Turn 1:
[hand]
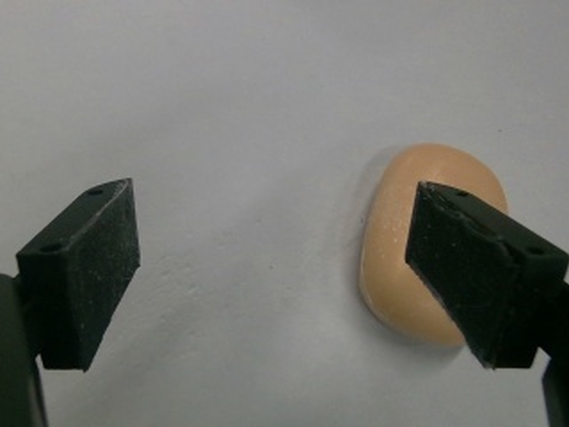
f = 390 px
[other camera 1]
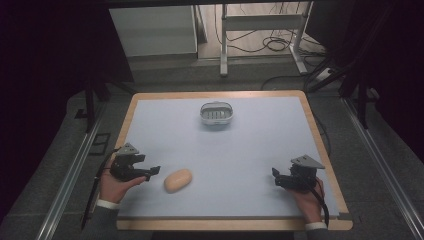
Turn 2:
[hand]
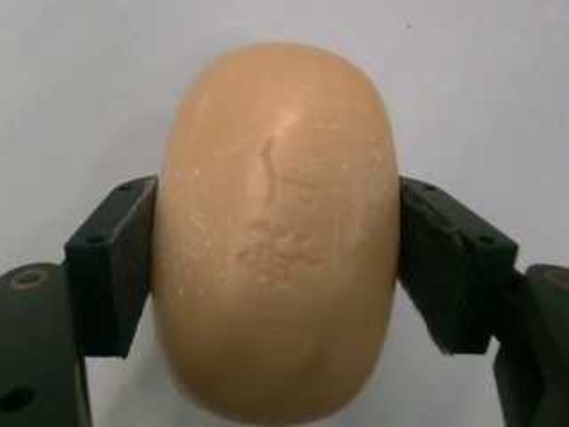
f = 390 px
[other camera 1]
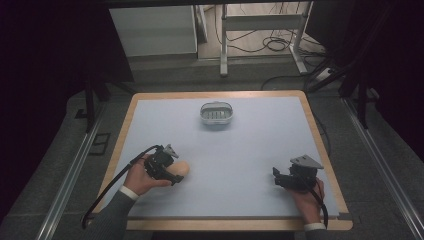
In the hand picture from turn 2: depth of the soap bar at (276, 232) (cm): 8
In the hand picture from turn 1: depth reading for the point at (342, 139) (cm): 20
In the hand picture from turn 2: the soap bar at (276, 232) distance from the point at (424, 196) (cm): 4
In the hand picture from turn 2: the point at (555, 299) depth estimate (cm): 7
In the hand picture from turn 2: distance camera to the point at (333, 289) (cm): 8
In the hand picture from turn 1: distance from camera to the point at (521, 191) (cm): 21
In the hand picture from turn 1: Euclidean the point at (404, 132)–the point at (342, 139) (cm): 4
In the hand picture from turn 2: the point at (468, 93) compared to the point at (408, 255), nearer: point at (408, 255)
